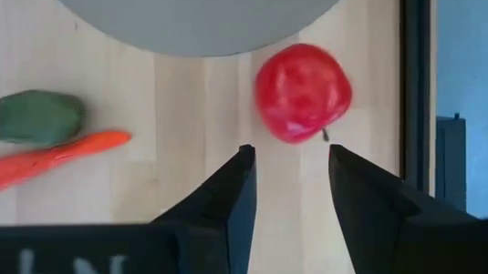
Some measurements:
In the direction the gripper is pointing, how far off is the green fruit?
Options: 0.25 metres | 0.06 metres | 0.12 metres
0.12 metres
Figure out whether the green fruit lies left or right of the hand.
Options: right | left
left
